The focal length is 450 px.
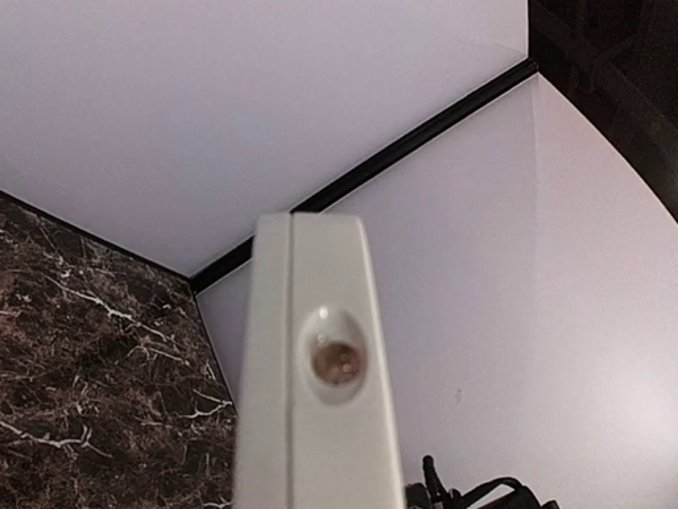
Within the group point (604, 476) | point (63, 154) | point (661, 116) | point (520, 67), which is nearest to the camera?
point (63, 154)

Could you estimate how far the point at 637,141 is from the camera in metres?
2.432

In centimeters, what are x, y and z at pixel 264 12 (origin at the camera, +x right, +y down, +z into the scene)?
(-10.2, -34.6, 57.8)

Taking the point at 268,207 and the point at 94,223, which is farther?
the point at 268,207

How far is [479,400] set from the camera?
30.47 inches

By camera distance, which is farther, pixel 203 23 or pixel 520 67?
pixel 520 67

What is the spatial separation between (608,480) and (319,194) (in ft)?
2.727

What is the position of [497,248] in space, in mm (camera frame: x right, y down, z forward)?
(311, -11, 851)

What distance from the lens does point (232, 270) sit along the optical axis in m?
1.051

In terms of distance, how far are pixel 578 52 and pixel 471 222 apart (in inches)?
96.57

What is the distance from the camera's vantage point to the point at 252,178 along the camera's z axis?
861mm

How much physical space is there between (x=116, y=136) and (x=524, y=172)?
0.765 m

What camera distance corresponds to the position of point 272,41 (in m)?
0.627

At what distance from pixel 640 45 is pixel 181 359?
2969 mm

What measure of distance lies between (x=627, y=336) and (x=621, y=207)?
0.819 feet

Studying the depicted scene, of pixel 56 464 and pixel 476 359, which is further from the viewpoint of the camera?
pixel 476 359

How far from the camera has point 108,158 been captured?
64.6 cm

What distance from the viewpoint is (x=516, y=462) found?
710 millimetres

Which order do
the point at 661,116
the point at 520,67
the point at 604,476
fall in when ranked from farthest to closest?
1. the point at 661,116
2. the point at 520,67
3. the point at 604,476

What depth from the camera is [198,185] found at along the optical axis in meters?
0.802

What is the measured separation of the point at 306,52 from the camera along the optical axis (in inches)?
26.47

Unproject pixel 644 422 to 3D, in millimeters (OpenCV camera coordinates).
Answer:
(547, 295, 642)

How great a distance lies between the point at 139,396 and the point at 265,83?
53.0 cm
